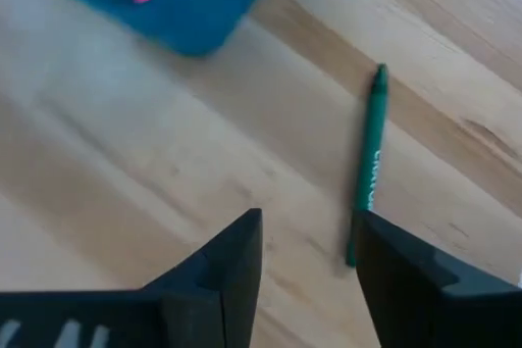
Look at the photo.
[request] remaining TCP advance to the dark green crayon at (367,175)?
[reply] That'd be 3.8 cm.
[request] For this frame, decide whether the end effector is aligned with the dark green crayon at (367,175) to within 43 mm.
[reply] Yes
